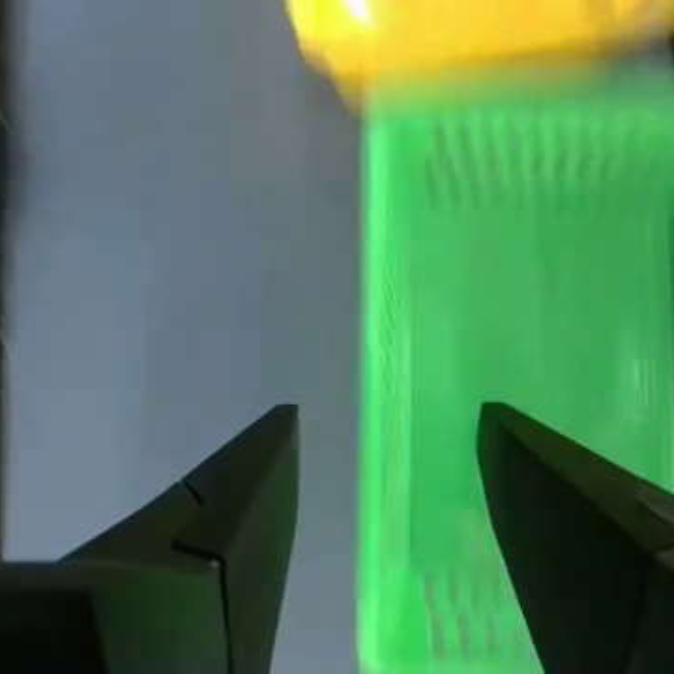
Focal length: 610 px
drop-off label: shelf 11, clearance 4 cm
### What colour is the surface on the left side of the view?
Grey

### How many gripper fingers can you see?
There are two gripper fingers in view.

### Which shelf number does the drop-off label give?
Shelf 11

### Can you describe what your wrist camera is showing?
Two dark gripper fingers are above a grey surface with a slotted green basket on the right and part of a blurry yellow object at the top.

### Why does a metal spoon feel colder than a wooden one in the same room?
Metal conducts heat away from your hand faster than wood does.

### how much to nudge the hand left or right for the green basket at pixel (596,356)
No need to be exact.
7 cm to the right

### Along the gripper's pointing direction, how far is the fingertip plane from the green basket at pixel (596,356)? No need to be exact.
Approximately 9 cm

